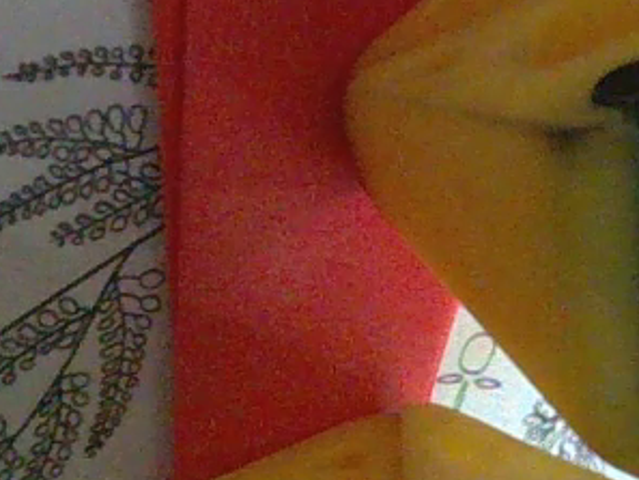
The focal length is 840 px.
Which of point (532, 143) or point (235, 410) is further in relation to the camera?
point (235, 410)

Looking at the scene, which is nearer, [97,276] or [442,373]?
[97,276]

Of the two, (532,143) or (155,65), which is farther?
(155,65)

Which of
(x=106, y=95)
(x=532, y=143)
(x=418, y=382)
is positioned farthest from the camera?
(x=418, y=382)

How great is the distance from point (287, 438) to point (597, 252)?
0.154 ft

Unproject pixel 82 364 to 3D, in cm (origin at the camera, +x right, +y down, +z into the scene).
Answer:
(-2.1, 1.1, 7.7)

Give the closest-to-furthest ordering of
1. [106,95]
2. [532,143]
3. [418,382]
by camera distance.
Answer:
[532,143] → [106,95] → [418,382]

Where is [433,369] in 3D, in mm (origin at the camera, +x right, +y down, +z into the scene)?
(13, 15, 99)

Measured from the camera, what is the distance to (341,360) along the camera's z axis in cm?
9.1

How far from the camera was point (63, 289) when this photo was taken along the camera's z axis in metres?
0.074

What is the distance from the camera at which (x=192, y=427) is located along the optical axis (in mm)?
84

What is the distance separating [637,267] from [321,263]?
0.040 metres

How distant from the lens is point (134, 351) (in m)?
0.080

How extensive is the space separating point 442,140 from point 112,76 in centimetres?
2.9

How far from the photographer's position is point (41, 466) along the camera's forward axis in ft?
0.255

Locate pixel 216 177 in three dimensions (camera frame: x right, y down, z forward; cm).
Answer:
(-0.9, -0.6, 7.8)

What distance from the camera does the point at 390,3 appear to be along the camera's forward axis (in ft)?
0.267

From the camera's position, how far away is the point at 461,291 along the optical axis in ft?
0.246

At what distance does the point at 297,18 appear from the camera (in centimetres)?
7.7

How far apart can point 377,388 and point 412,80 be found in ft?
0.130

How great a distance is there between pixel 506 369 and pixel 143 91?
62 millimetres

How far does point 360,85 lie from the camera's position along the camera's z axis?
3.05 inches
